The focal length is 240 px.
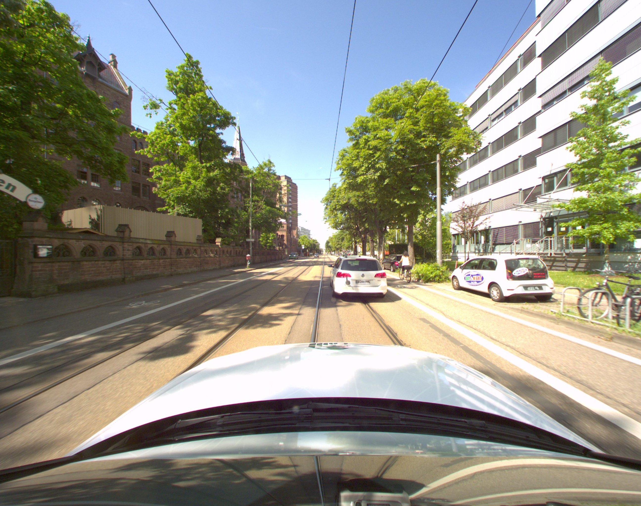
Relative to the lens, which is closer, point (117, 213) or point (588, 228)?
point (588, 228)

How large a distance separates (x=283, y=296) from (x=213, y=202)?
19899mm

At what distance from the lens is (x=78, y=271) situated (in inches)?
377

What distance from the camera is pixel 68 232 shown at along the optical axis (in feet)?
30.6

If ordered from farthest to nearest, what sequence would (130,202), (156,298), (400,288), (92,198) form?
(130,202) → (92,198) → (400,288) → (156,298)

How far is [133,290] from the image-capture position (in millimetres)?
9864

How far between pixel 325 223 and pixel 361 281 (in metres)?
41.6

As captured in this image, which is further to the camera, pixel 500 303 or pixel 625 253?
pixel 625 253

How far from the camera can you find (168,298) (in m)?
8.46

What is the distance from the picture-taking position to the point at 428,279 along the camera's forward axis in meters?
13.2

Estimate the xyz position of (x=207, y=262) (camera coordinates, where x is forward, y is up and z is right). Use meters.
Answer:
(19.75, -0.91, -9.71)

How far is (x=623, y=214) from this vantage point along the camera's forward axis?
13.6m

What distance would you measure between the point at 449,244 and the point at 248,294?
39067mm

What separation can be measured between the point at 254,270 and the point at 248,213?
1555 centimetres

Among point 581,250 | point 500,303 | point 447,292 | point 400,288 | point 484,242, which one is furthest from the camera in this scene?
point 484,242

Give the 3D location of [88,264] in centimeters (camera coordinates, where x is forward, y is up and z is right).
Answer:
(994, -55, -979)

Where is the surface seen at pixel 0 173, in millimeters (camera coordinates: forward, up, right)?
(7368, 2365, -9974)

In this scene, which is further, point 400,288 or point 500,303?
point 400,288

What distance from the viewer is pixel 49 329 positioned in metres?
5.03

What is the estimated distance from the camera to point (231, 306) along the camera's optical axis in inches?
270

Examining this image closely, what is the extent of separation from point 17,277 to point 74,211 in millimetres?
11525

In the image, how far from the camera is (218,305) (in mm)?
7046

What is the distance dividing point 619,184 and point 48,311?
72.3 feet
